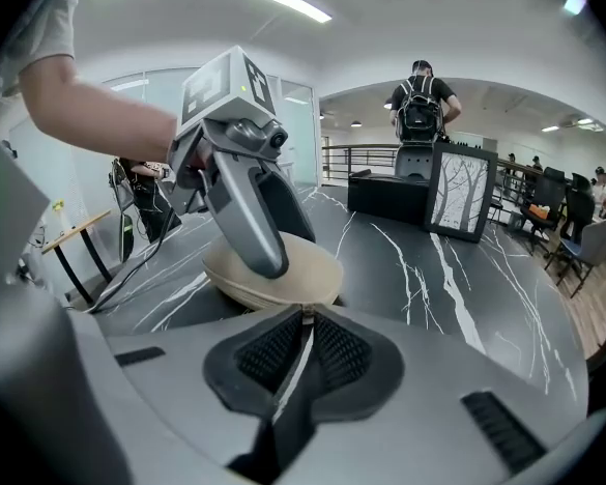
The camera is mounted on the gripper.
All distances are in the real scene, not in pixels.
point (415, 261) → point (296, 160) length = 331.0 cm
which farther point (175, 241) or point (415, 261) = point (175, 241)
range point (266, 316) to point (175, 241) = 32.6 cm
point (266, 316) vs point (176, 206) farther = point (176, 206)
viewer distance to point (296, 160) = 298.3 cm
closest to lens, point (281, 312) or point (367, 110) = point (281, 312)
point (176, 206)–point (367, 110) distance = 471.7 cm
